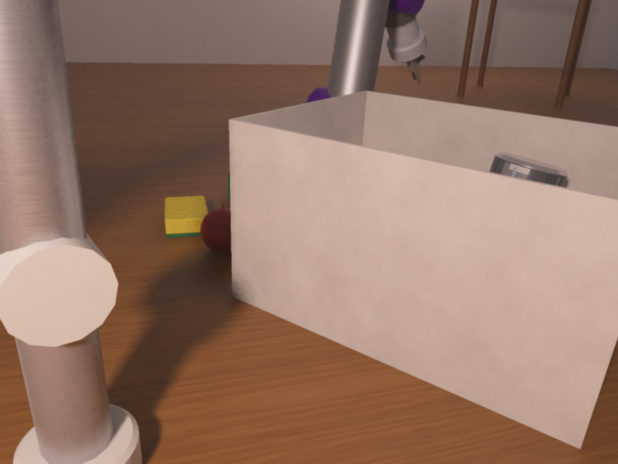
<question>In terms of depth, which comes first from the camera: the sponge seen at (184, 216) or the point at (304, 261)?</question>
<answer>point at (304, 261)</answer>
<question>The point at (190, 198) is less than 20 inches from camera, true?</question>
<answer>No</answer>
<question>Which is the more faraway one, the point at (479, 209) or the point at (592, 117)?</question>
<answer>point at (592, 117)</answer>
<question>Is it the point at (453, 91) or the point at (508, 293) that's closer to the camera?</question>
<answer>point at (508, 293)</answer>
